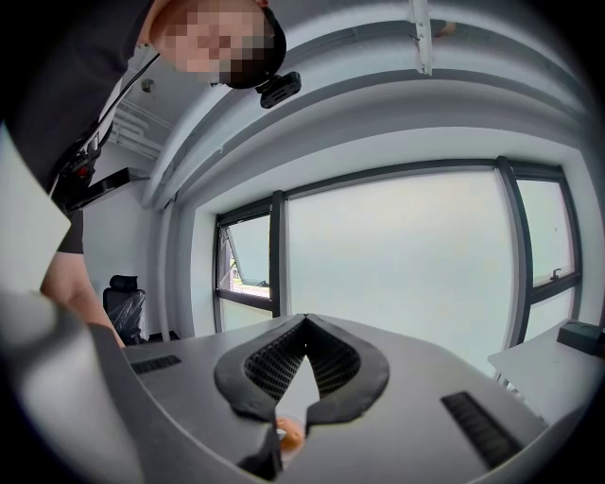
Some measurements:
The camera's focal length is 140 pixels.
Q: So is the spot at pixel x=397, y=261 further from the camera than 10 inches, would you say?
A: Yes.
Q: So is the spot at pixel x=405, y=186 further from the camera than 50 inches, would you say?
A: No.
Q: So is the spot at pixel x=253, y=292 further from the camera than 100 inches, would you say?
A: No.
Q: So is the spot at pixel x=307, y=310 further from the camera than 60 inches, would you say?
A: No.
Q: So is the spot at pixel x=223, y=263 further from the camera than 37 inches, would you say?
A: Yes.
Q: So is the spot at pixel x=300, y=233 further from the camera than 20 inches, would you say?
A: Yes.
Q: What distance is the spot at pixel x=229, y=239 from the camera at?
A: 59.2 inches.
